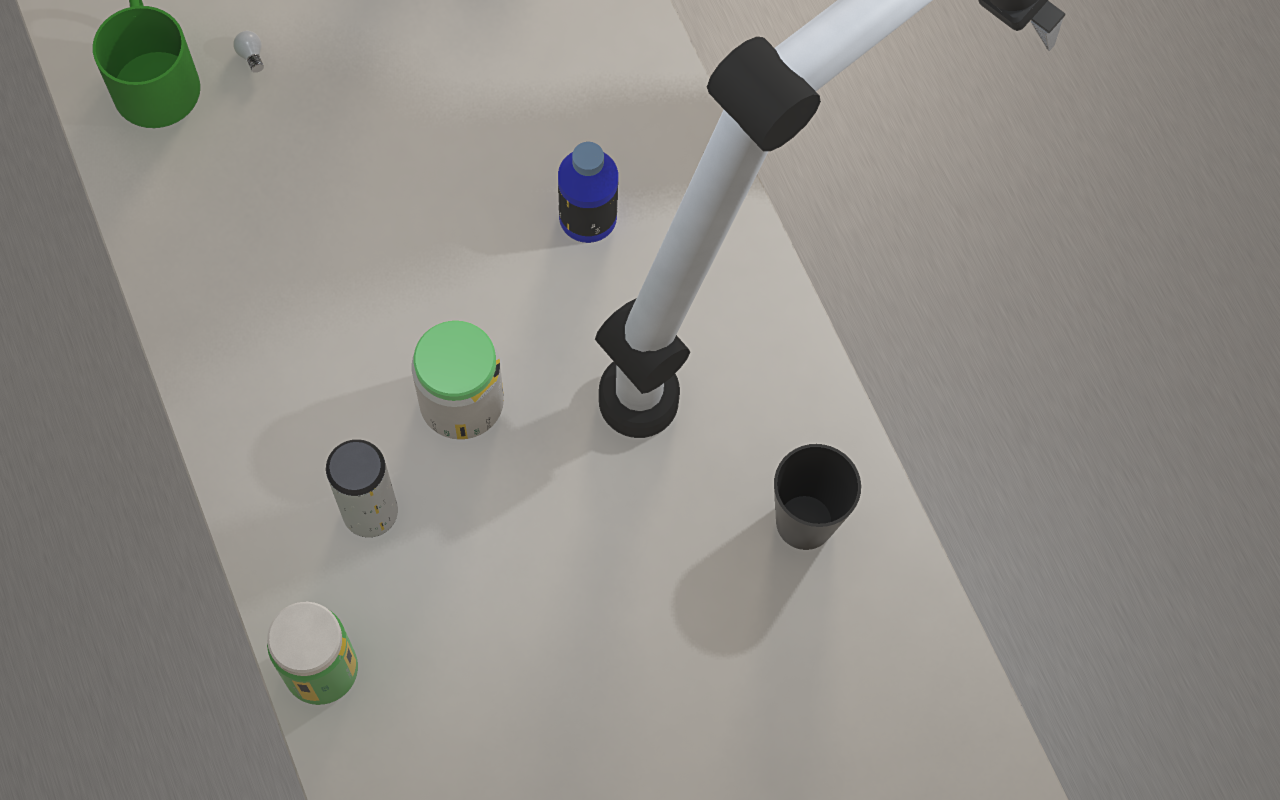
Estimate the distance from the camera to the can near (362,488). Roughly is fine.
roughly 1.7 m
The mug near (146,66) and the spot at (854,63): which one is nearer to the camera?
the mug near (146,66)
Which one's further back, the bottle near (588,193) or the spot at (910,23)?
the spot at (910,23)
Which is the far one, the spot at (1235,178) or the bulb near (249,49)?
the spot at (1235,178)
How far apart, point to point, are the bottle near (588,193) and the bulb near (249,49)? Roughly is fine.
roughly 0.4 m
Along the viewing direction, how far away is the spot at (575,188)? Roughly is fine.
roughly 1.9 m
